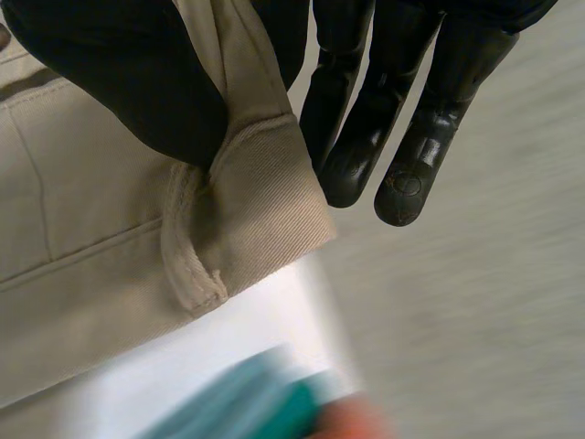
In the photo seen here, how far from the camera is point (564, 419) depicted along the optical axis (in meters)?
0.498

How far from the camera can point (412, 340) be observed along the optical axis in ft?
1.922

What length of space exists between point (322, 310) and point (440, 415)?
9.76 inches

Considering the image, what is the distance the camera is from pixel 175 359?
0.347 metres

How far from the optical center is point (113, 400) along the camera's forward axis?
28.1 cm

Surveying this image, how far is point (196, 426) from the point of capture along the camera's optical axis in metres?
0.307

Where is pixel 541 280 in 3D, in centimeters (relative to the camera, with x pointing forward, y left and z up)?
(50.9, -36.0, -9.1)

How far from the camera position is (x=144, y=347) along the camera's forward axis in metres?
0.322

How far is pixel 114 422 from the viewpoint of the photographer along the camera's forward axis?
0.903 feet

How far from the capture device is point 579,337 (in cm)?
49.0

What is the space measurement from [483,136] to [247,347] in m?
0.457

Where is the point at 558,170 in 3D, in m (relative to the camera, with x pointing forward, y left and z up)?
(0.500, -0.378, 0.065)

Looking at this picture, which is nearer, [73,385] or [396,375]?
[73,385]

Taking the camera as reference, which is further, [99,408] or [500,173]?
[500,173]

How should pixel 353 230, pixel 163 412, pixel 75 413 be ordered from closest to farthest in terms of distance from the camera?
1. pixel 75 413
2. pixel 163 412
3. pixel 353 230

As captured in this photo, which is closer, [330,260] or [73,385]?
[73,385]

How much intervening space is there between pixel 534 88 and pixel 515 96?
0.024 m

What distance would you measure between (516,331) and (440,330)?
10.5cm

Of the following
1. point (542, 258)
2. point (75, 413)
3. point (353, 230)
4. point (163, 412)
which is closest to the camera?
point (75, 413)

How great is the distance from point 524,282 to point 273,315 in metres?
0.368

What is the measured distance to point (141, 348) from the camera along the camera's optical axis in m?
0.319

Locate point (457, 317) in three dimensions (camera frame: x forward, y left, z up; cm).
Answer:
(55.7, -26.2, -15.7)

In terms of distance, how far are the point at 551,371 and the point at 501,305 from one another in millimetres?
108
